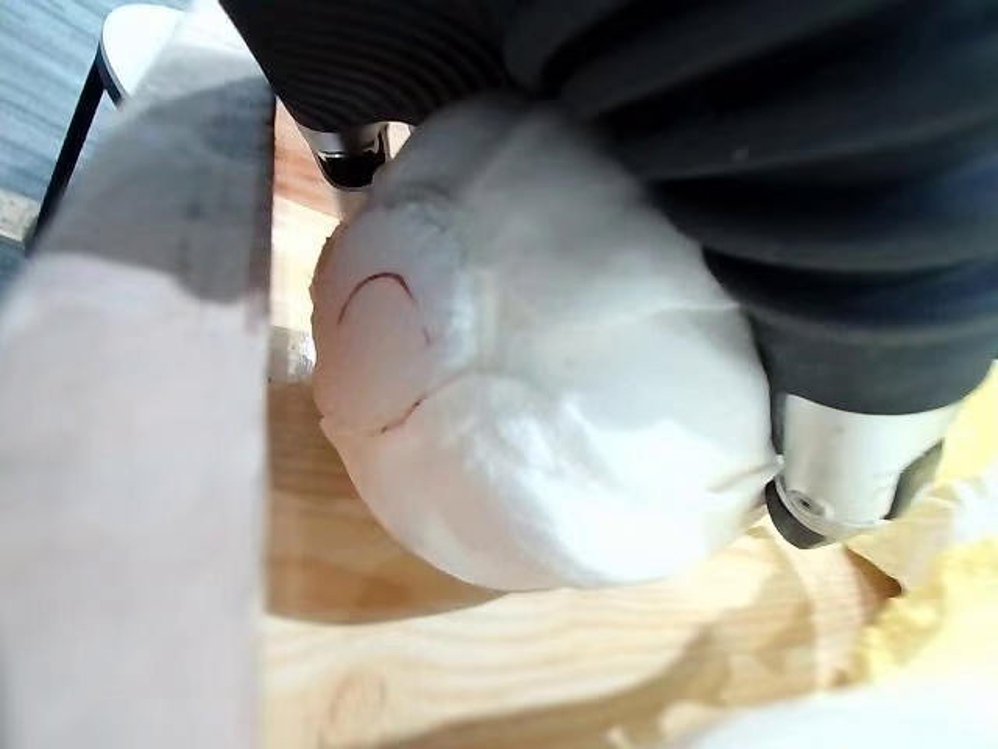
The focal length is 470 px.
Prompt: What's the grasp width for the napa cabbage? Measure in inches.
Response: 3.3 inches

